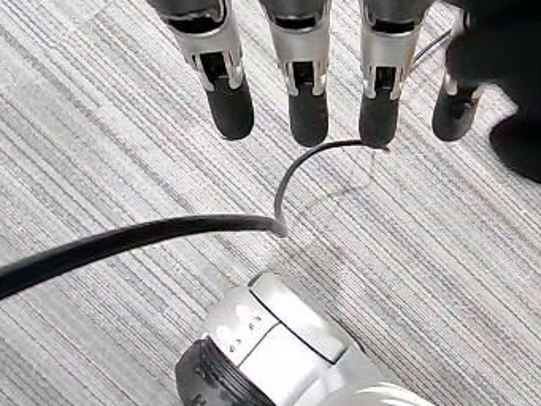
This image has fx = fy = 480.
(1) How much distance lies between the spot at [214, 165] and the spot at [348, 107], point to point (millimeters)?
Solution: Around 196 millimeters, point to point.
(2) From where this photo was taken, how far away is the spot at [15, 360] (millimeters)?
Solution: The depth is 594 millimeters.
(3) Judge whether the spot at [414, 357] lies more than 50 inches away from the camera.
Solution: nope
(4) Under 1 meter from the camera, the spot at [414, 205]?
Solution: yep
